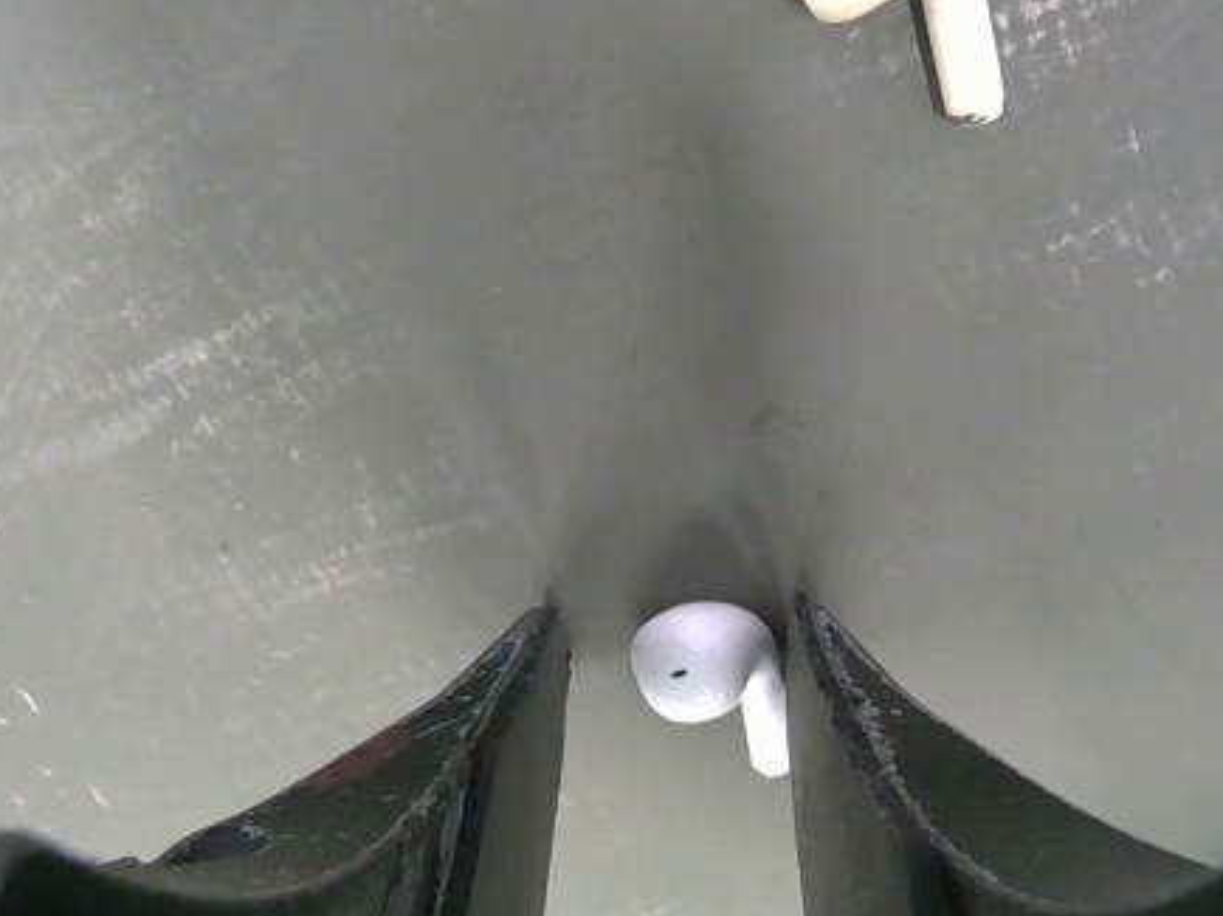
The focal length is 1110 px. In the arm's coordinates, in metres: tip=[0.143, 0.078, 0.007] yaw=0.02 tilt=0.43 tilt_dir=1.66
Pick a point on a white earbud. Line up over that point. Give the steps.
White earbud: pixel (705, 660)
Going straight down, the gripper lands at: (676, 626)
Offset right in the image ≈ 0.004 m
Offset up in the image ≈ -0.004 m
Image right, in the arm's axes = (cos(yaw), sin(yaw)) = (cos(0.02), sin(0.02)) = (1.000, 0.020)
Image up, in the arm's axes = (-sin(yaw), cos(yaw)) = (-0.020, 1.000)
Move = offset right * image right + offset up * image up = 0.004 * (1.000, 0.020) + (-0.004) * (-0.020, 1.000) = (0.004, -0.004) m
Goal = tip + move = (0.143, 0.078) + (0.004, -0.004) = (0.147, 0.074) m
Length of the move = sqrt(0.004^2 + (-0.004)^2) = 0.006 m
Already lined up (within 0.02 m)? 0.006 < 0.02, so yes
